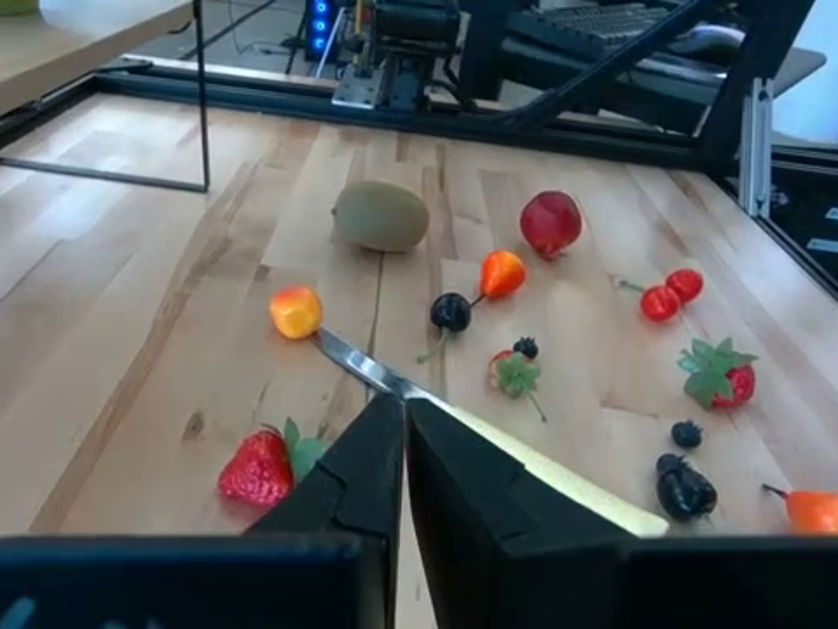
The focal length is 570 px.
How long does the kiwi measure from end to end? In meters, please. 0.069 m
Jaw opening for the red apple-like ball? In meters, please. 0.048 m
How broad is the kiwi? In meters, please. 0.048 m
